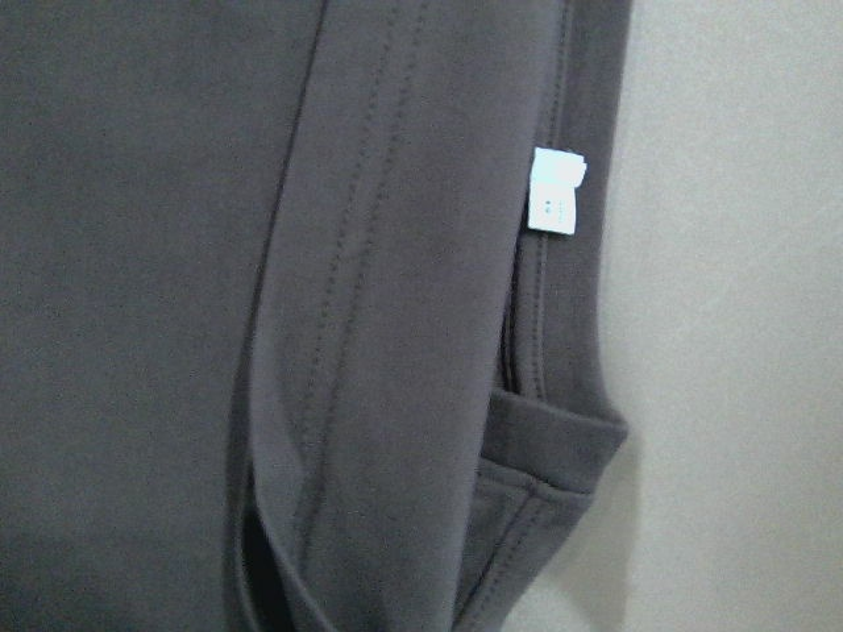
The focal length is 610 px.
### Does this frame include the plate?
no

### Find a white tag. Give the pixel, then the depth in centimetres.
(556, 191), 14.1 cm

